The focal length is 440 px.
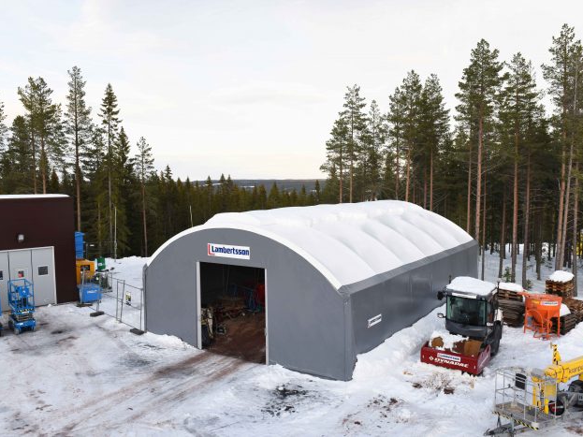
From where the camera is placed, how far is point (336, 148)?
44177 mm

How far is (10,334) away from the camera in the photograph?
17593mm

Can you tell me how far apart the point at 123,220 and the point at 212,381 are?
37264 mm

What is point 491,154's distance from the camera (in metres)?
34.1

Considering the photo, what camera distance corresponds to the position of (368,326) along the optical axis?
13603 mm

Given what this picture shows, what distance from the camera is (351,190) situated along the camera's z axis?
4479 centimetres

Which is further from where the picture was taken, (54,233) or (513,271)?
(513,271)

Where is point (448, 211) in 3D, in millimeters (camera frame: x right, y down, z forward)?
(18171, -757, 50670)

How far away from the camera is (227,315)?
19090mm

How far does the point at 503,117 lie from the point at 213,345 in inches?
1005

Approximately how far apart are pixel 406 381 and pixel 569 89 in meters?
24.1

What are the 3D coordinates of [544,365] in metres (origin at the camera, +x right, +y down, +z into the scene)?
(7.97, 4.64, 13.81)

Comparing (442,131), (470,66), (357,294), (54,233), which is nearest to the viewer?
(357,294)

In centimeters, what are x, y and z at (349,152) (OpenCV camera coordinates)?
(574, -657, 4345)

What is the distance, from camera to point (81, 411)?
11.3 m

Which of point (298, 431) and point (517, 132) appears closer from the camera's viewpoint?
point (298, 431)

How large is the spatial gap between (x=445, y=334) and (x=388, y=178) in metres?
39.1

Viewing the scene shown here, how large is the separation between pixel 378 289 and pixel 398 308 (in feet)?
6.24

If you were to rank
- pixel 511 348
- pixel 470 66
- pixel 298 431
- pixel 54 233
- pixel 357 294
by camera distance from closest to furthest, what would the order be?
pixel 298 431 < pixel 357 294 < pixel 511 348 < pixel 54 233 < pixel 470 66

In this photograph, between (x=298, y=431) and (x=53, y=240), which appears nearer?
(x=298, y=431)

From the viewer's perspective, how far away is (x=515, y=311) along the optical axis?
58.0ft

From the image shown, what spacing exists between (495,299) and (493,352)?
5.65 feet

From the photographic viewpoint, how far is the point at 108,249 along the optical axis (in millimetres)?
46094
